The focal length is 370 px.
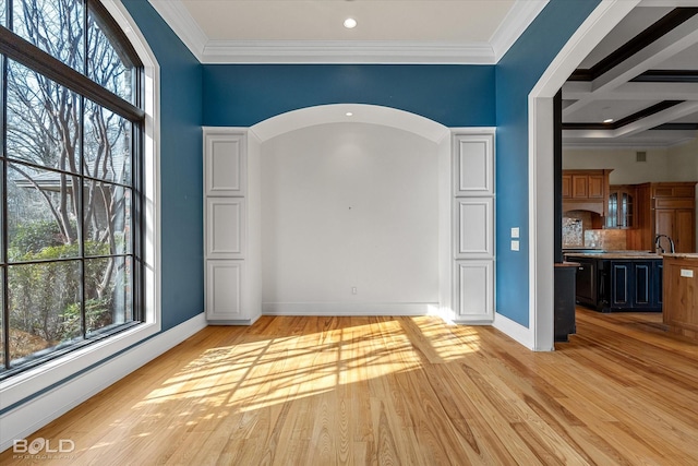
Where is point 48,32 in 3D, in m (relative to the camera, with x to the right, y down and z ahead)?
(-1.93, -1.29, 2.39)

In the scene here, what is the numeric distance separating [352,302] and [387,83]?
305 centimetres

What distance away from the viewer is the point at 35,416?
2145 mm

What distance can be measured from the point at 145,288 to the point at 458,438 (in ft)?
9.42

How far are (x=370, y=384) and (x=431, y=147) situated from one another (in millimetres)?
3739

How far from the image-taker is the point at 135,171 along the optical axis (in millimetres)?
3379

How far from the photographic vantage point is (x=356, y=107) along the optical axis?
4.85 m

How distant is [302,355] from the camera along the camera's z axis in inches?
141

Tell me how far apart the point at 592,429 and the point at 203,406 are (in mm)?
2402

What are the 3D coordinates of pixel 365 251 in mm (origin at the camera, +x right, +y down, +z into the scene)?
(250, 274, 5527)

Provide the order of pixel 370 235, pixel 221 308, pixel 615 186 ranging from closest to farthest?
1. pixel 221 308
2. pixel 370 235
3. pixel 615 186

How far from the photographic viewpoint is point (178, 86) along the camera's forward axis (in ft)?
13.2

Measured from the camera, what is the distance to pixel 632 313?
555 cm

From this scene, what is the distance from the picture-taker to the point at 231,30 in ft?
14.2

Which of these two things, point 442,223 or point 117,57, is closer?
point 117,57

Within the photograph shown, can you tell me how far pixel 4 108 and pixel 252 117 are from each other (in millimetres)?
2867

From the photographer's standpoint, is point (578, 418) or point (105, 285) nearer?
point (578, 418)

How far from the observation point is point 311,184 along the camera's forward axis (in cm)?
550

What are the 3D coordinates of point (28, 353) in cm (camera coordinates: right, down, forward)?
(-193, 72, 225)

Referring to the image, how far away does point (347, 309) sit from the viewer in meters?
5.47

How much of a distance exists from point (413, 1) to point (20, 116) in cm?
343

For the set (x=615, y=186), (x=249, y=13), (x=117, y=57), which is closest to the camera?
(x=117, y=57)

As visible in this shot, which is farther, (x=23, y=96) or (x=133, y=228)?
(x=133, y=228)
